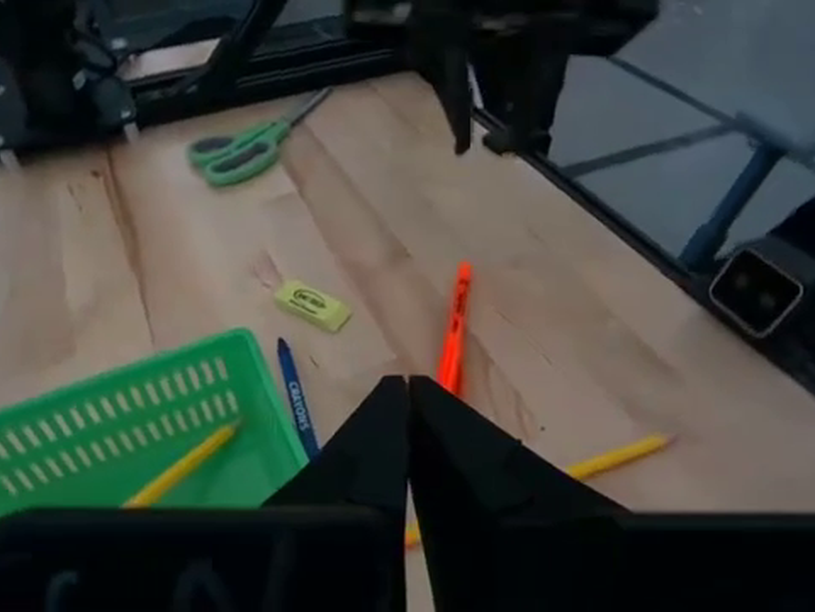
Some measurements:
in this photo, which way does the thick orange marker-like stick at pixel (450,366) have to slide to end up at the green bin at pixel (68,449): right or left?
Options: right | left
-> left
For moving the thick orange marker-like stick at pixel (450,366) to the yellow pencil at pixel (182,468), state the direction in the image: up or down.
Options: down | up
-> down
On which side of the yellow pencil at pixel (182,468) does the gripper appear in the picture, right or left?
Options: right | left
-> right
